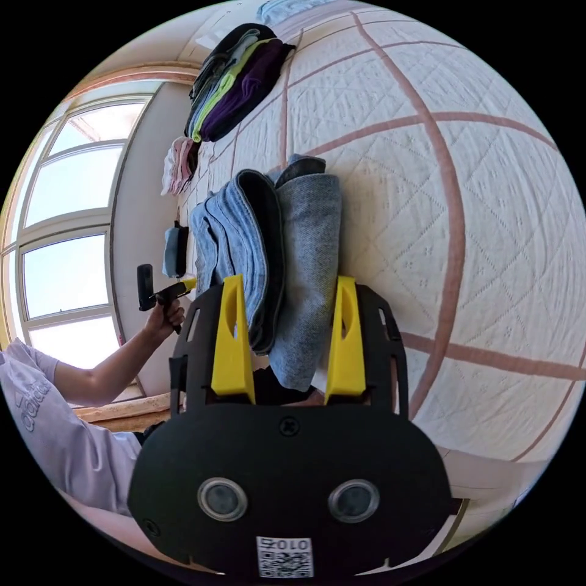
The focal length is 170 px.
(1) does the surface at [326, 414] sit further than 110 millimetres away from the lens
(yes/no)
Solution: No.
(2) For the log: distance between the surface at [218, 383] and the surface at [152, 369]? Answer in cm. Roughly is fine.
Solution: Approximately 158 centimetres.
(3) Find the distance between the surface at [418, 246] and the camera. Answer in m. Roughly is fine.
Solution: Approximately 0.10 metres.
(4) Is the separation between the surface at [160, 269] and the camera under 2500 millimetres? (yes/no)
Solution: Yes.
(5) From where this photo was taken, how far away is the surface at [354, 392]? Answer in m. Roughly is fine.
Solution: Approximately 0.06 metres.
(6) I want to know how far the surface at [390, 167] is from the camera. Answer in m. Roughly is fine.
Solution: Approximately 0.10 metres.
